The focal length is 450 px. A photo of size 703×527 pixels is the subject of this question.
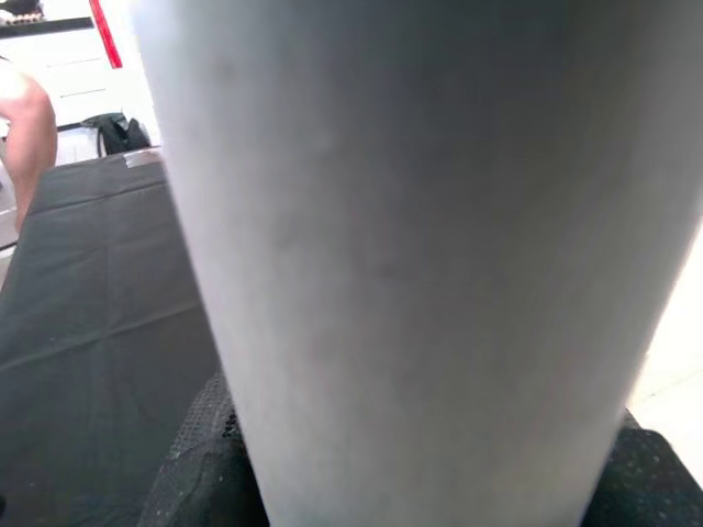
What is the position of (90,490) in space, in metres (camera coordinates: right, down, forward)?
(-0.149, 0.128, 0.251)

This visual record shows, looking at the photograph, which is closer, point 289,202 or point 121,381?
point 289,202

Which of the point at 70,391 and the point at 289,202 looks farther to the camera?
the point at 70,391

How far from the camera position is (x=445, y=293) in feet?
0.153

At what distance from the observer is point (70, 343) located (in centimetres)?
34.7

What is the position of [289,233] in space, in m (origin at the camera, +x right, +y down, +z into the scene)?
(-0.007, -0.003, 0.046)

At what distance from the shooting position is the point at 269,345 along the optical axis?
54 millimetres

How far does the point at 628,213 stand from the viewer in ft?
0.144

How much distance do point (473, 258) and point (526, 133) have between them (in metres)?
0.013

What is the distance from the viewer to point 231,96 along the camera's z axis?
4.1 cm

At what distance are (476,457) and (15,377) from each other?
375 mm

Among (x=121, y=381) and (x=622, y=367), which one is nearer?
(x=622, y=367)

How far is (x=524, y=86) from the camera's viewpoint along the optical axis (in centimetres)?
3.8

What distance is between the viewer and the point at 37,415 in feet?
0.962

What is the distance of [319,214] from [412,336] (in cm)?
1.7

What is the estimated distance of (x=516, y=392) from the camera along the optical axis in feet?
0.169

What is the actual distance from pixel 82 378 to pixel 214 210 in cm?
33.4

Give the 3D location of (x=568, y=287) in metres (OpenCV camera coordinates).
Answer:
(0.022, 0.003, 0.046)

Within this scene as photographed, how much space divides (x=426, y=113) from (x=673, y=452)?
56 millimetres

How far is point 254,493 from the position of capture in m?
0.062
